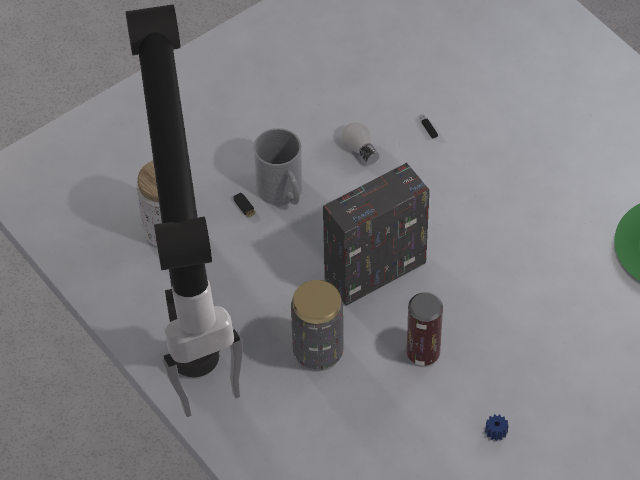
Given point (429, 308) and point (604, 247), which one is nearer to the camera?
point (429, 308)

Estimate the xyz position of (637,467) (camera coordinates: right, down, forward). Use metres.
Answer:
(0.480, 0.344, 3.053)

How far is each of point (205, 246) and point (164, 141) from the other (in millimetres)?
157

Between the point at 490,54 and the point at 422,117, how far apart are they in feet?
0.63

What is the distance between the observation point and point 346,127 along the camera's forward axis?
3393 millimetres

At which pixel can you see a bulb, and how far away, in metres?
(359, 141), 3.379 metres

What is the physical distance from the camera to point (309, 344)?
3102mm

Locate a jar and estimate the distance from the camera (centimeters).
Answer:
[317, 324], 306.1 centimeters

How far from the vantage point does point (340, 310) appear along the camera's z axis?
3.08 metres

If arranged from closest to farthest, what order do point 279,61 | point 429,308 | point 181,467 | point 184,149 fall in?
point 184,149 → point 429,308 → point 279,61 → point 181,467

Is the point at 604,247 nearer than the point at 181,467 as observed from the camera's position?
Yes

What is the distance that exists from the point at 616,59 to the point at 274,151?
0.64 metres

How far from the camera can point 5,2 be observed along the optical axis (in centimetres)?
479.7

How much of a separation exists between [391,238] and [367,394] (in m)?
0.25

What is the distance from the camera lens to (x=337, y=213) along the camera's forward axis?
3.10 meters

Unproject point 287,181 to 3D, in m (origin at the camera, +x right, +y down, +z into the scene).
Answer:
(-0.053, -0.096, 3.306)

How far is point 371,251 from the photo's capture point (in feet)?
10.35

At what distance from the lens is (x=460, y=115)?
136.22 inches

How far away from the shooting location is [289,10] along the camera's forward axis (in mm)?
3607
